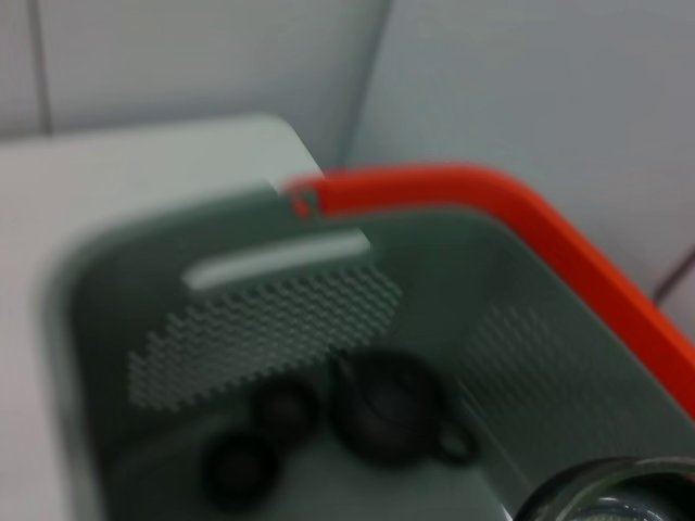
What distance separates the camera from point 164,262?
1.027 ft

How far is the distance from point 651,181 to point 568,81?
0.096 meters

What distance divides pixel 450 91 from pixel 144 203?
27.0 cm

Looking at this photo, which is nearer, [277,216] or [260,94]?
[277,216]

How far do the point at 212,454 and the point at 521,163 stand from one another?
0.296 meters

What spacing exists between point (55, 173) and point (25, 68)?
0.088 metres

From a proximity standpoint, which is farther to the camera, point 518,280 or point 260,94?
point 260,94

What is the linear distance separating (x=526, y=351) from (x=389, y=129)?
31.4 centimetres

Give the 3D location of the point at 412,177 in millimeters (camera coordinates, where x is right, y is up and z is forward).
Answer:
(31, 46, 354)

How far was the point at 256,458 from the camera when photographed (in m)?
0.405

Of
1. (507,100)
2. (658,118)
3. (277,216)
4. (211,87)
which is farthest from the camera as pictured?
(211,87)

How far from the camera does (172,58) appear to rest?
57.5 centimetres

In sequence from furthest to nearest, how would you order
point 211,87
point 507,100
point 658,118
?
point 211,87 > point 507,100 > point 658,118

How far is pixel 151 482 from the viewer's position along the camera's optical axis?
38.7cm

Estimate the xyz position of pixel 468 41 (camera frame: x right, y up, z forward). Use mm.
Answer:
(89, 172, 516)

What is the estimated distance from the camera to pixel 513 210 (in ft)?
1.181

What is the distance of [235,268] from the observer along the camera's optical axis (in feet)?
1.142

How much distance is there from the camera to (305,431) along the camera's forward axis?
429 mm

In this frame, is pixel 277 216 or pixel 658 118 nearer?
pixel 277 216

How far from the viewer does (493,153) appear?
51.2 cm

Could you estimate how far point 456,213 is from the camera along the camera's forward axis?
0.374m

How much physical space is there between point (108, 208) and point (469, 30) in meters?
0.321

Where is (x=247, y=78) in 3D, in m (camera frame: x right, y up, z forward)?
(-0.099, 0.170, 0.612)
